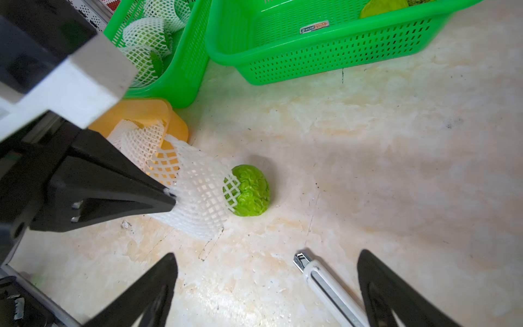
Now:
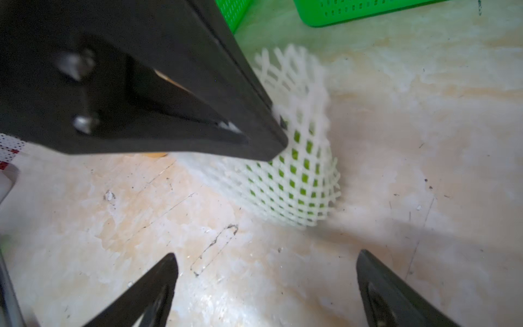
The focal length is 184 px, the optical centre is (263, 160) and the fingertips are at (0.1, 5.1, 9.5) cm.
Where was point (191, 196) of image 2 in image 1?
[189, 215]
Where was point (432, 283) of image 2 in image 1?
[318, 233]
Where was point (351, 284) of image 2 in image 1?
[285, 243]
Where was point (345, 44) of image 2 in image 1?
[275, 99]
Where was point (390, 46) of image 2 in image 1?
[300, 101]
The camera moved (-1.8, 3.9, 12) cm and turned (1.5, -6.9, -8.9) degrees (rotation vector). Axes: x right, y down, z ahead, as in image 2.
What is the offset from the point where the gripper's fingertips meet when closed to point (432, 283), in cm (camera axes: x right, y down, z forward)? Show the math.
Match in image 1: (318, 233)
Lens distortion: small
Without the rotation = (318, 233) rotated by (-1.5, 6.9, 8.9) degrees = (331, 252)
Disparity in x = 331 - 432 = -101 px
Pixels from centre = 331 - 263 = 68 px
Depth = (focal length * move right - pixels from centre * move ahead) / disparity = (184 * (-1.8) - 68 * 12) / (-101) = (-331.2 - 816) / (-101) = -1147.2 / (-101) = 11.4 cm
Right of the camera ~ 10.5 cm
Down from the camera ~ 7.2 cm
From the fingertips = (right, down, depth) - fingertips = (10.5, 7.2, 11.4) - (0.1, 5.1, 9.5) = (10.4, 2.1, 1.9) cm
Would closing now pinch that exact spot? no
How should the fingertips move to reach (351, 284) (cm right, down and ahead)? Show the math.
Match in image 1: (285, 243)
Lens distortion: small
Without the rotation = (285, 243) rotated by (-1.5, 6.9, 8.9) degrees = (294, 255)
Disparity in x = 294 - 351 = -57 px
Pixels from centre = 294 - 263 = 31 px
Depth = (focal length * move right - pixels from centre * move ahead) / disparity = (184 * (-1.8) - 31 * 12) / (-57) = (-331.2 - 372) / (-57) = -703.2 / (-57) = 12.3 cm
Right of the camera ~ 5.9 cm
Down from the camera ~ 7.8 cm
From the fingertips = (right, down, depth) - fingertips = (5.9, 7.8, 12.3) - (0.1, 5.1, 9.5) = (5.8, 2.7, 2.8) cm
Would closing now pinch that exact spot? no
